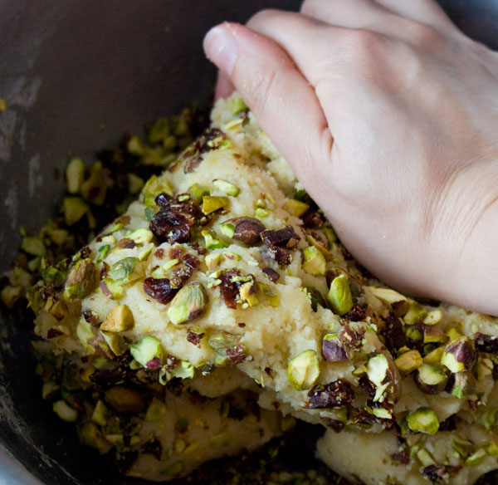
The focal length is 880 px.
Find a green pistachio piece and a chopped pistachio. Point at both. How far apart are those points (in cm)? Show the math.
Green pistachio piece: pixel (392, 300), depth ≈ 25.7 cm
Chopped pistachio: pixel (383, 376), depth ≈ 23.5 cm
Offset across the image ≈ 2.0 cm
Depth offset = 25.7 − 23.5 = 2.2 cm
Total distance = √(offset across the image² + depth offset²) = √(2.0² + 2.2²) = 3.0 cm
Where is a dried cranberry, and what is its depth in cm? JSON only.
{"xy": [329, 395], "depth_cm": 23.4}
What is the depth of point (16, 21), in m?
0.270
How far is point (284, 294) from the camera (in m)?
0.235
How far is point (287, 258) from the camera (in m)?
0.243
